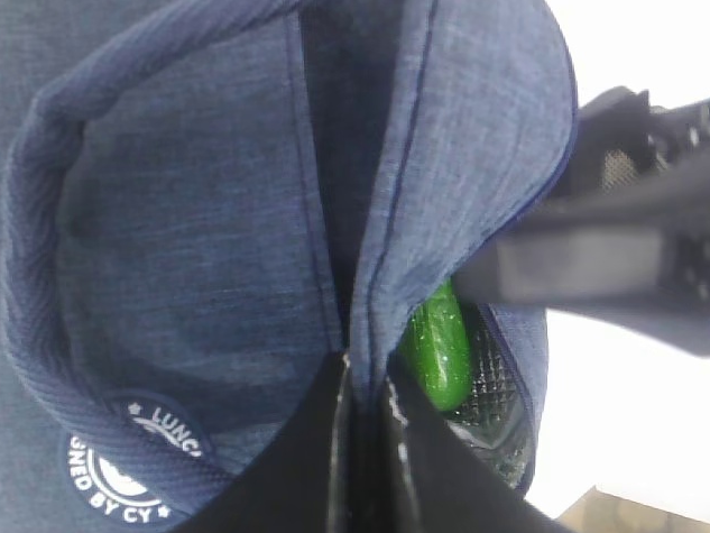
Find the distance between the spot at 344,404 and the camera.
approximately 9.7 cm
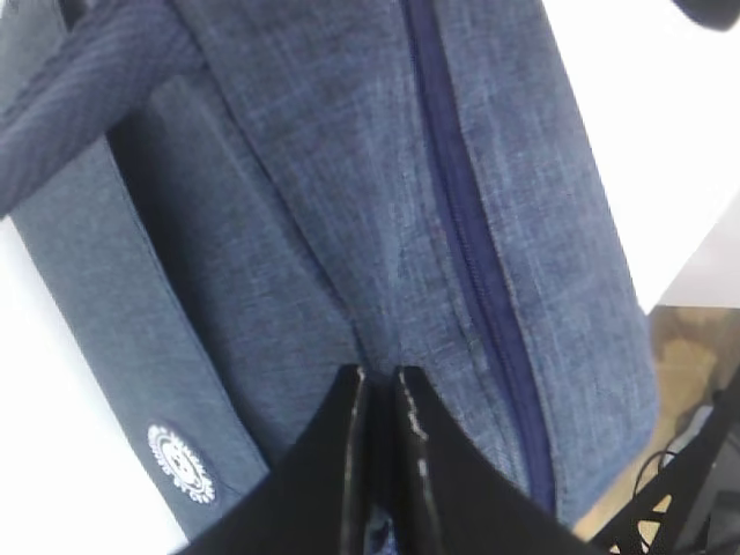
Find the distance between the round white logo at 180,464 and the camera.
approximately 18.8 cm
